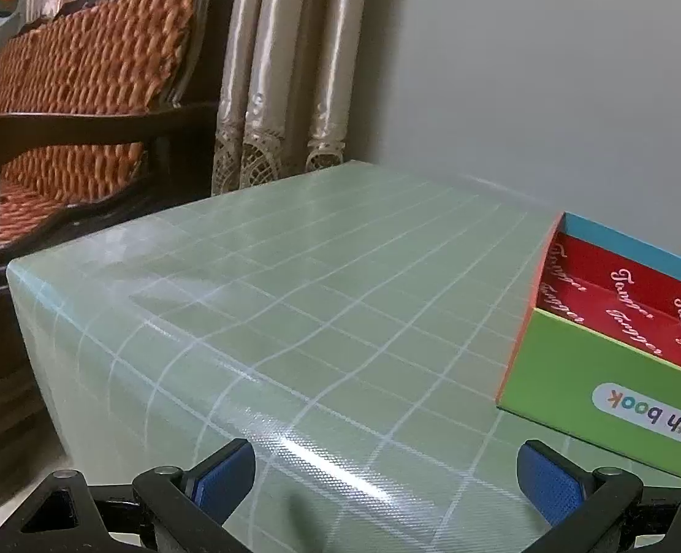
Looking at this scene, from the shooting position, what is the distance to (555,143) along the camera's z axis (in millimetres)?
584

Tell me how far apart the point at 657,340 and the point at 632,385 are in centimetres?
17.6

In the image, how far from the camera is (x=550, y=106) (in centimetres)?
57.3

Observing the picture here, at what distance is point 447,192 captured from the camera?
1.962 ft

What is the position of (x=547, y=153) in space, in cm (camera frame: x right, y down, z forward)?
(29.0, -18.5, 59.5)

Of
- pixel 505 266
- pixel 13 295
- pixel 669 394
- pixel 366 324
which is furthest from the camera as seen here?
pixel 505 266

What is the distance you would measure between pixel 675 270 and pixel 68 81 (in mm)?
1295

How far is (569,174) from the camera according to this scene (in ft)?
1.91

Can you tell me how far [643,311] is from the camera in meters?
0.34

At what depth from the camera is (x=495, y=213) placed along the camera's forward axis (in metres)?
0.54

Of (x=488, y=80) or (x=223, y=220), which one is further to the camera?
(x=488, y=80)

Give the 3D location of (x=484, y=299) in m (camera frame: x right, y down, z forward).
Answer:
(0.104, 0.016, 0.321)

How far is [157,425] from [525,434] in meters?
0.18

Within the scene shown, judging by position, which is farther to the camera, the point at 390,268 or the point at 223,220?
the point at 223,220

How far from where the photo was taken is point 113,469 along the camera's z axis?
0.26 metres

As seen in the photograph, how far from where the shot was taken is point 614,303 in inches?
13.72

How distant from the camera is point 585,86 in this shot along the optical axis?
534mm

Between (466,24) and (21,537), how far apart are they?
2.420ft

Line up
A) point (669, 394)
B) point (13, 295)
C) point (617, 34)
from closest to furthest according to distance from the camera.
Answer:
point (669, 394)
point (13, 295)
point (617, 34)

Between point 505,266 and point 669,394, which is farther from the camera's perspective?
point 505,266

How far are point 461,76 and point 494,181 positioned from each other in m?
0.17

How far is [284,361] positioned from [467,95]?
1.855 ft

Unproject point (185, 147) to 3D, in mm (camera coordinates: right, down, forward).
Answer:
(-270, -227, 741)
